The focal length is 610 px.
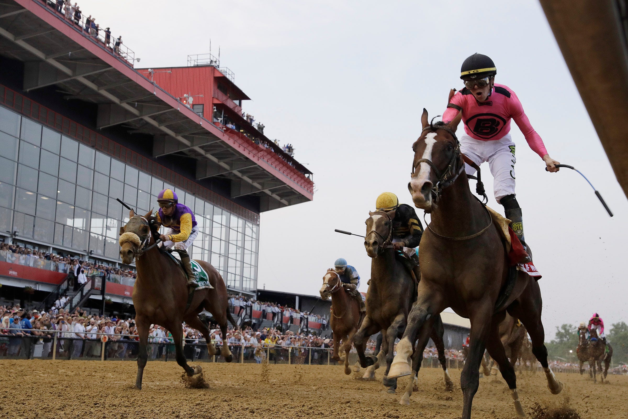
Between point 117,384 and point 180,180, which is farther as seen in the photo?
point 180,180

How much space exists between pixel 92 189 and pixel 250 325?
41.1 ft

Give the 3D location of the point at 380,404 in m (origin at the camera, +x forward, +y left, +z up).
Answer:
(7.08, -0.78, -2.28)

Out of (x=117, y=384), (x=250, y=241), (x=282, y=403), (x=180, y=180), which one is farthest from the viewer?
(x=250, y=241)

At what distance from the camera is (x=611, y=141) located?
1.15 meters

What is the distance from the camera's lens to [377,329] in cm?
955

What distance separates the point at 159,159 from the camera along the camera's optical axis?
43.8 meters

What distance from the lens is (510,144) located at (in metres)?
6.71

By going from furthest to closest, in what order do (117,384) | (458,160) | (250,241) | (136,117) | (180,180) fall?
(250,241) > (180,180) > (136,117) > (117,384) > (458,160)

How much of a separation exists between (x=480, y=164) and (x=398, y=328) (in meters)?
2.84

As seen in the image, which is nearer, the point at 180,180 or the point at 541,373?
the point at 541,373

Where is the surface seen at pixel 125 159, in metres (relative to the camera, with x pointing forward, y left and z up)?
(39.81, 12.38, 3.29)

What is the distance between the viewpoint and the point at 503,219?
19.7 ft

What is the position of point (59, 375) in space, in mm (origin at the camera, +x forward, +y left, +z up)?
(10586, 4436, -2899)

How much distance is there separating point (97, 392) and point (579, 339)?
19.7m

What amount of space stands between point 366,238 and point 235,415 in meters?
3.42

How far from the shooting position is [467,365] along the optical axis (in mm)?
5211

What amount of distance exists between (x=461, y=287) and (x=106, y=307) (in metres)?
27.5

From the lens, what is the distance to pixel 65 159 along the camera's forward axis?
112 feet

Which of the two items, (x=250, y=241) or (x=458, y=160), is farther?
(x=250, y=241)

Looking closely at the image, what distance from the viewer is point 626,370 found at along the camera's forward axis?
4225 cm

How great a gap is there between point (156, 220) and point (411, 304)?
4.34 m

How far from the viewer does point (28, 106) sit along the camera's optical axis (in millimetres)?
31672
